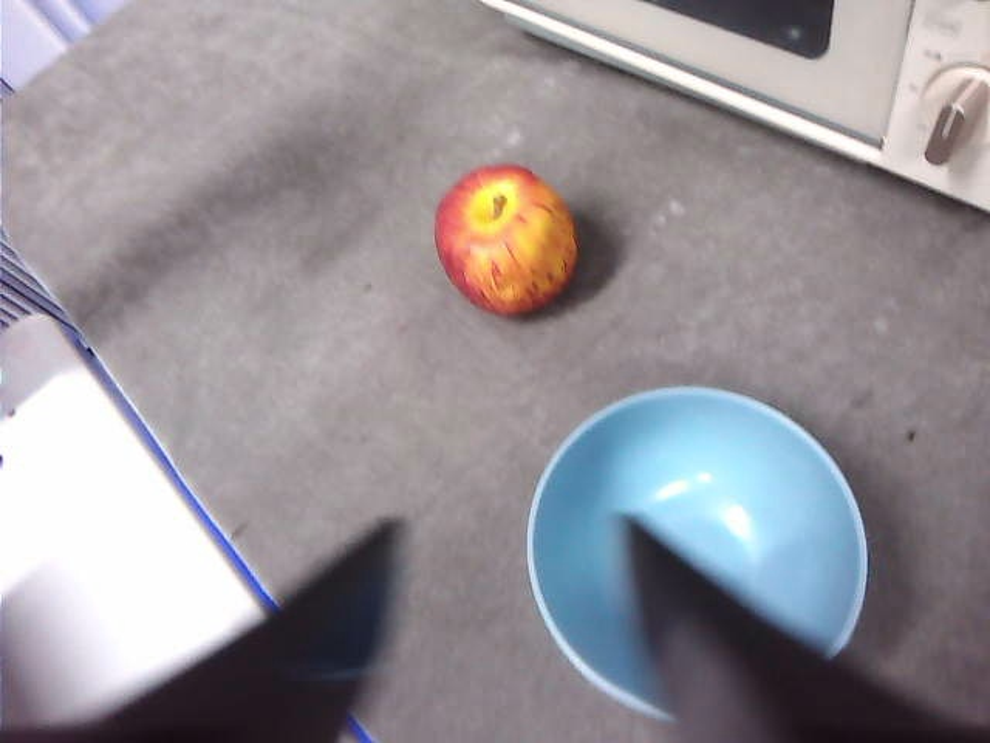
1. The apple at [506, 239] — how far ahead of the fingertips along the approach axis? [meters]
Only counting the approach direction, the apple at [506, 239] is forward of the fingertip plane by 0.239 meters.
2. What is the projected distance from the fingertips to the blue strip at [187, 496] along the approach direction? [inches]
To be level with the blue strip at [187, 496], the gripper must still advance 9.3 inches.
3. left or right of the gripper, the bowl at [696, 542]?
The bowl at [696, 542] lies to the gripper's right.
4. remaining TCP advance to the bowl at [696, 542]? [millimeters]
The approach depth from the fingertips to the bowl at [696, 542] is about 155 millimeters.
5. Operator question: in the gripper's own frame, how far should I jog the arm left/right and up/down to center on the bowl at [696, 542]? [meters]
To center the bowl at [696, 542] on the tool axis, the gripper moves 0.083 meters right and 0.110 meters down.
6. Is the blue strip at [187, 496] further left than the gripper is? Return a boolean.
true
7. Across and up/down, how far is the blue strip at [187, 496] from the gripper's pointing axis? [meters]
The sideways and vertical offset from the gripper's axis to the blue strip at [187, 496] is 0.179 meters left and 0.136 meters down.
